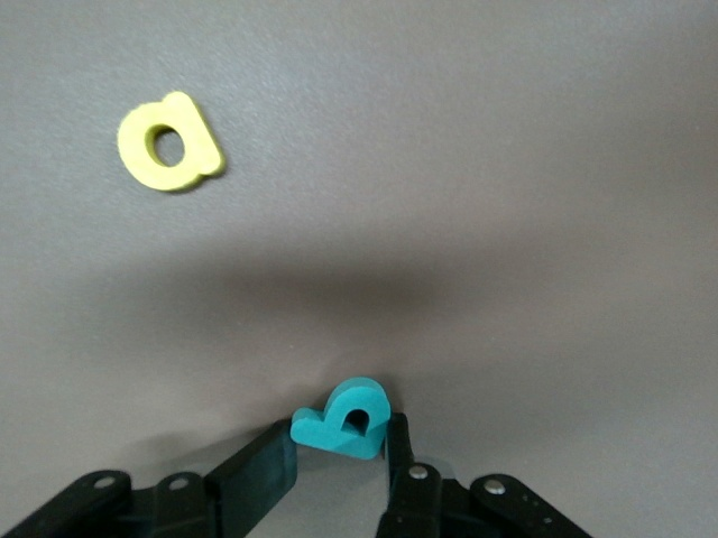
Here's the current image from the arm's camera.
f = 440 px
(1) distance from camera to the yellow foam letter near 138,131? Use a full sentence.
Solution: The yellow foam letter near 138,131 appears at a camera distance of 0.122 m.
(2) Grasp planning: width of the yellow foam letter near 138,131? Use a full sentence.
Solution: The breadth of the yellow foam letter near 138,131 is about 0.026 m.
